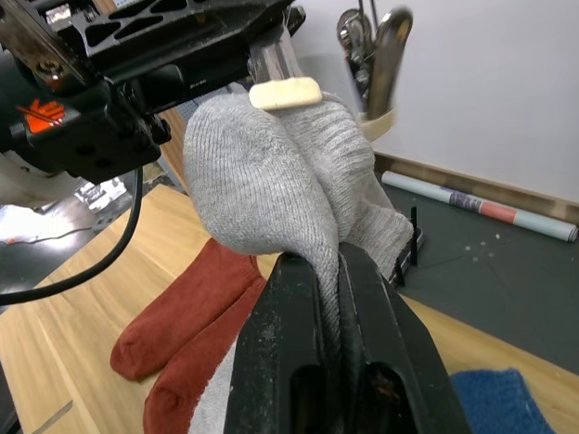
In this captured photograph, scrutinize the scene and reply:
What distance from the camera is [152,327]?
1.209 feet

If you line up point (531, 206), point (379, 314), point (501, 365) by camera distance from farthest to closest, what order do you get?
1. point (531, 206)
2. point (501, 365)
3. point (379, 314)

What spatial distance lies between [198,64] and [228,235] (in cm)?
6.3

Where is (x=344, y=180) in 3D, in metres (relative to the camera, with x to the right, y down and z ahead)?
(0.016, -0.010, 0.103)

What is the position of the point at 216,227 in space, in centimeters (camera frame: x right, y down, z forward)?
(-2.0, 0.3, 9.9)

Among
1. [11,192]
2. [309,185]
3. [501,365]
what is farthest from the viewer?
[501,365]

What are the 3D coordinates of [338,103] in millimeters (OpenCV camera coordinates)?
(15, -35, 111)

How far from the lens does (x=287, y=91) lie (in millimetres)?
110

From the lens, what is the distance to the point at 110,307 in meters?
0.42

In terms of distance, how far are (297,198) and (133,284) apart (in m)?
0.41

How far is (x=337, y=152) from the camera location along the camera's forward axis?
0.343 ft

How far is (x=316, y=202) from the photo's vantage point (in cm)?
8.8

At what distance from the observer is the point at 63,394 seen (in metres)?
0.36

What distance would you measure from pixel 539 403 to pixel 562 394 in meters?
0.02

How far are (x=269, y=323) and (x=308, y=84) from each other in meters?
0.08

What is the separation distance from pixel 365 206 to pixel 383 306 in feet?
0.17

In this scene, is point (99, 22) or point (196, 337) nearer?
point (99, 22)

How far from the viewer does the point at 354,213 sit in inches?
4.18

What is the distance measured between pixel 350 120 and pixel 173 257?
38.6 centimetres

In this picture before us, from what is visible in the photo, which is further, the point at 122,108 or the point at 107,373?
the point at 107,373

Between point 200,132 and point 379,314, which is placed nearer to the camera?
point 379,314

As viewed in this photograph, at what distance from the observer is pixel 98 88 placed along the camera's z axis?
10.9cm

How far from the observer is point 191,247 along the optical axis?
0.45 metres
